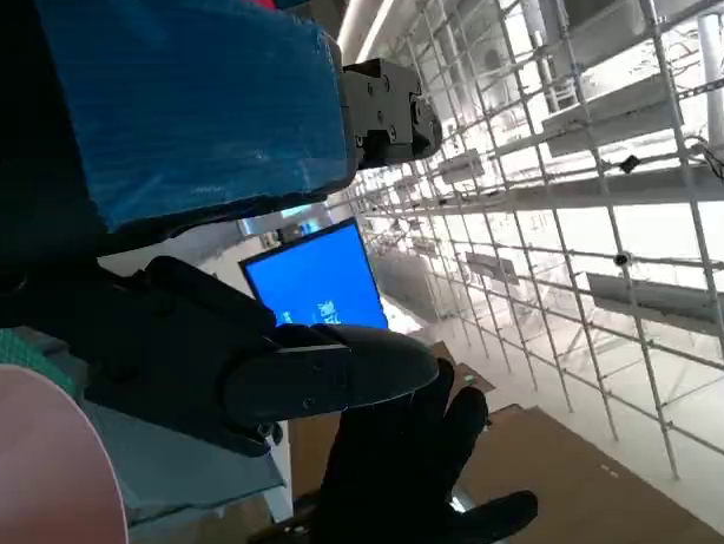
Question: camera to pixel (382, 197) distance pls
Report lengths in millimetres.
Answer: 6101 mm

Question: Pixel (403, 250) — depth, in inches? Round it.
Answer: 245 in

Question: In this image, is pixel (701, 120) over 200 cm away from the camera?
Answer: yep

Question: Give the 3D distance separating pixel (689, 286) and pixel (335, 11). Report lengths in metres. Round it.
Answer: 4.84 m

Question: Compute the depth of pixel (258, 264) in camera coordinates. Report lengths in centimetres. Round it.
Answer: 128 cm

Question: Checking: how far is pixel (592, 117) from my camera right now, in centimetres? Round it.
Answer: 305 cm

